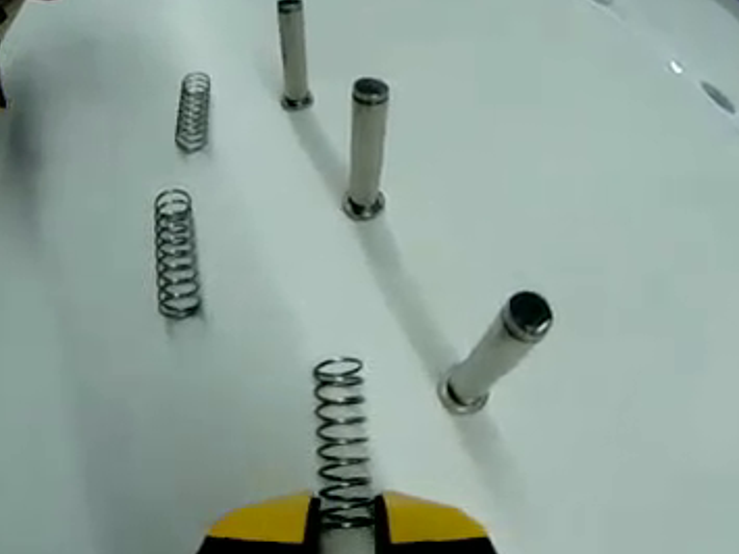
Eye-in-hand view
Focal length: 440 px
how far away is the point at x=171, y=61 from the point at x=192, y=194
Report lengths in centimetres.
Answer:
Roughly 12.5 centimetres in a straight line.
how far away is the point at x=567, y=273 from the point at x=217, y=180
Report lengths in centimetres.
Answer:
Roughly 15.2 centimetres in a straight line.
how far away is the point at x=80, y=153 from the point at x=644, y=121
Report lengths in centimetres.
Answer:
Roughly 33.3 centimetres in a straight line.
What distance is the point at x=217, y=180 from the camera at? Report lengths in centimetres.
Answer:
Looks like 17.9 centimetres.
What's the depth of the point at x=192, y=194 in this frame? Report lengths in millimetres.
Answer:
175 millimetres or so.
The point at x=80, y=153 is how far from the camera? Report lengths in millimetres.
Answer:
Close to 188 millimetres.
